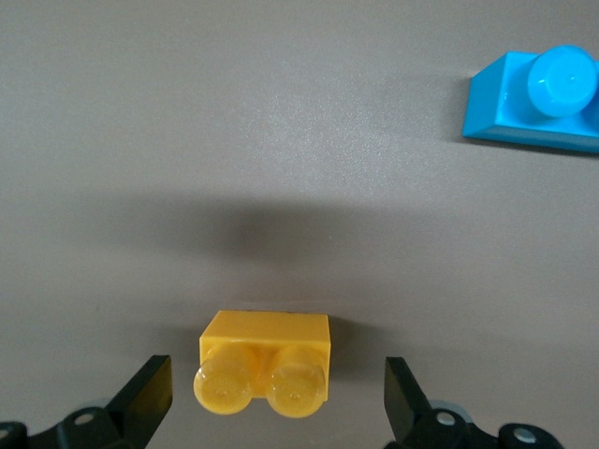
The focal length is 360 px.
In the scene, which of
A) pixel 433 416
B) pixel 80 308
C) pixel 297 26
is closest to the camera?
pixel 433 416

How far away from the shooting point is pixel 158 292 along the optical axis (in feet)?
0.669

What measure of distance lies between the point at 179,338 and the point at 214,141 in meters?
0.113

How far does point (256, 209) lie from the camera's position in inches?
7.75

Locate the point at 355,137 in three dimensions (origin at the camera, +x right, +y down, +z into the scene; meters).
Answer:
(0.028, -0.048, 0.191)

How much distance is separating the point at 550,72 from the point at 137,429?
19.5 cm

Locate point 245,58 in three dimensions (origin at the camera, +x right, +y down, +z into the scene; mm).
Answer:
(-29, -88, 187)

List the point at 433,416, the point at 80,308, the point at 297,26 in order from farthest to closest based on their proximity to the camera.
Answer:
1. the point at 80,308
2. the point at 297,26
3. the point at 433,416

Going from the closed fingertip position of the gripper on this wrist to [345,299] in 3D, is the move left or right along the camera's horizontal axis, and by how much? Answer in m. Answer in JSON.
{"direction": "right", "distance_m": 0.035}

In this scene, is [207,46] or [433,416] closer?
[433,416]

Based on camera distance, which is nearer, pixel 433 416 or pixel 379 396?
pixel 433 416

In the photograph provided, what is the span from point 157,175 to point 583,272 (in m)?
0.240

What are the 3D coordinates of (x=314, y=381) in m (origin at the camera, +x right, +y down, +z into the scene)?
(0.005, 0.065, 0.155)

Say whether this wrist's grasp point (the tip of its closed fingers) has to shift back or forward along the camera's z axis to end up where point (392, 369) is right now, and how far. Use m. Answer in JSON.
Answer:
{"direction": "back", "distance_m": 0.026}

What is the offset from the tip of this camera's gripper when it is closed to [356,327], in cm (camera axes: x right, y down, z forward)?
(4.1, -0.6, 4.1)

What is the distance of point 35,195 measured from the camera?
197 millimetres

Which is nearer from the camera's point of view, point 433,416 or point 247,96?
point 433,416

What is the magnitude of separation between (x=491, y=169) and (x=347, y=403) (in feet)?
0.507

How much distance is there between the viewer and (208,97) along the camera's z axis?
18.9 centimetres

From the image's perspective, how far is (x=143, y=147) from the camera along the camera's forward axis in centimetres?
19.3

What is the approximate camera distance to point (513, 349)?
0.675 feet

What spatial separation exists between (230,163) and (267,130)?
26 mm

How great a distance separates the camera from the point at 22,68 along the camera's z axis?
0.618ft

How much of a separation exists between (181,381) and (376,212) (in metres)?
0.149

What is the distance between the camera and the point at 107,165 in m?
0.195

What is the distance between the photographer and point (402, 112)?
189 millimetres

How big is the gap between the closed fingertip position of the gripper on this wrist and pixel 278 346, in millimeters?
9
